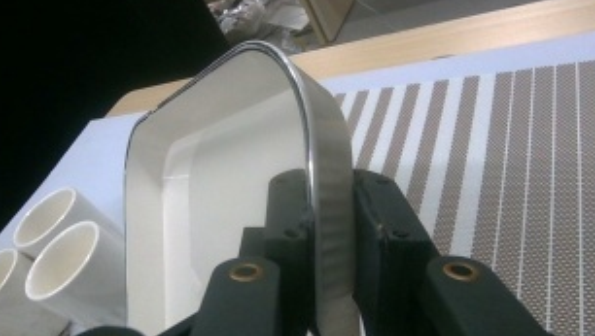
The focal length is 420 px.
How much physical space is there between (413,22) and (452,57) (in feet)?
5.042

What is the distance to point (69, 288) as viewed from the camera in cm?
26.8

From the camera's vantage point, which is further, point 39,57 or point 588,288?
point 39,57

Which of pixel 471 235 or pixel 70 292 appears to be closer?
pixel 471 235

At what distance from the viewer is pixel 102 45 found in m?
1.208

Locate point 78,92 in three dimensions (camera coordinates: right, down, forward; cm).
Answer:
(-60.3, -20.9, 115.3)

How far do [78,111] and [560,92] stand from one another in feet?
3.845

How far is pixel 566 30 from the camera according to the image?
350 mm

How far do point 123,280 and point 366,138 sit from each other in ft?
0.686

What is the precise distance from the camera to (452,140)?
294mm

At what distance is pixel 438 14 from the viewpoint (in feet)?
5.648

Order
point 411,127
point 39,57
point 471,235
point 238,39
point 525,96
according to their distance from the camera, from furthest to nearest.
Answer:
point 238,39 > point 39,57 > point 411,127 > point 525,96 > point 471,235

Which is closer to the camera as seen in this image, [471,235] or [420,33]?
[471,235]

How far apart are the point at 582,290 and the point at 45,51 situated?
1237mm

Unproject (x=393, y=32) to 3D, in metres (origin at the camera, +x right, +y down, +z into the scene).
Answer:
(0.402, -0.570, 1.785)

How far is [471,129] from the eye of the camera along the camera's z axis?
29.4 cm

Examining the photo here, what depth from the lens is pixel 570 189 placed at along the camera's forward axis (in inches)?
9.18

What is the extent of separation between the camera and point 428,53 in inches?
16.29

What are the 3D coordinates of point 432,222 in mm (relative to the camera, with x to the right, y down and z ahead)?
(82, 33, 257)

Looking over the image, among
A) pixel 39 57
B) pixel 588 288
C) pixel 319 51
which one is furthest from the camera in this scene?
pixel 39 57

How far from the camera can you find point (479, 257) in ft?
0.752

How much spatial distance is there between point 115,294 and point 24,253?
102 millimetres

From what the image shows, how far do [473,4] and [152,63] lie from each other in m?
1.222
